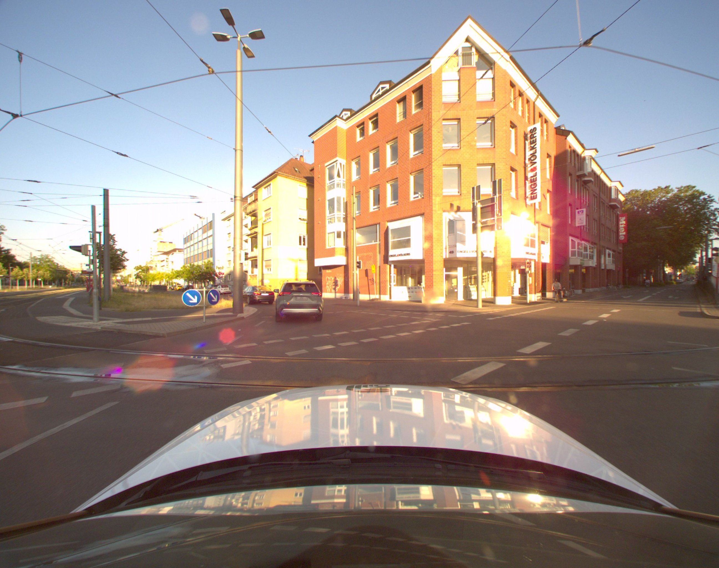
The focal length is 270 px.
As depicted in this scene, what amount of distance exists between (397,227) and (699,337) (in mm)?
16218

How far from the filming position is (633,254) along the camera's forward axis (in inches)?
2154

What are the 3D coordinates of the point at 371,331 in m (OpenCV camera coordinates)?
(0.20, 1.51, 8.40)

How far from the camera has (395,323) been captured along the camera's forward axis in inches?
396

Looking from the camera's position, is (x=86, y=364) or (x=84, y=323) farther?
(x=84, y=323)

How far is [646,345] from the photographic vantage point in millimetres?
6133

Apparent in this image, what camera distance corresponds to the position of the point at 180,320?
1003 cm

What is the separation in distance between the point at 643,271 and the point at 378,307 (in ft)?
252

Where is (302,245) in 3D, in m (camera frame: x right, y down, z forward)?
(-8.19, -4.81, 35.71)

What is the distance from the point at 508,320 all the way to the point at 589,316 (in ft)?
12.5

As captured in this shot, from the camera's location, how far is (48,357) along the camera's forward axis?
563cm

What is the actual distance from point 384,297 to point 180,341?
16.8 m

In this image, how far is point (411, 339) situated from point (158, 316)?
11.6 metres

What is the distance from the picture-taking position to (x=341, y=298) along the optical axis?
85.6 ft

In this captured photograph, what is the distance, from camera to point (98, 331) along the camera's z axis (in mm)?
8322

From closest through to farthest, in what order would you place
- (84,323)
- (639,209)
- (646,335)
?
1. (646,335)
2. (84,323)
3. (639,209)

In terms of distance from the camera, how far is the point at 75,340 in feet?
23.7

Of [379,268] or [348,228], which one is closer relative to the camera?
[379,268]

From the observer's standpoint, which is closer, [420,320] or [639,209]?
[420,320]

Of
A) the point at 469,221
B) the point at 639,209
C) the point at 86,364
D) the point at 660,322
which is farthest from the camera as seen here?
the point at 639,209

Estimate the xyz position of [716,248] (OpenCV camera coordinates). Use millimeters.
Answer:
(18270, -1742, 13951)

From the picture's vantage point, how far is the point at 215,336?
25.2ft

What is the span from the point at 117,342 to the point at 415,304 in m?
14.9
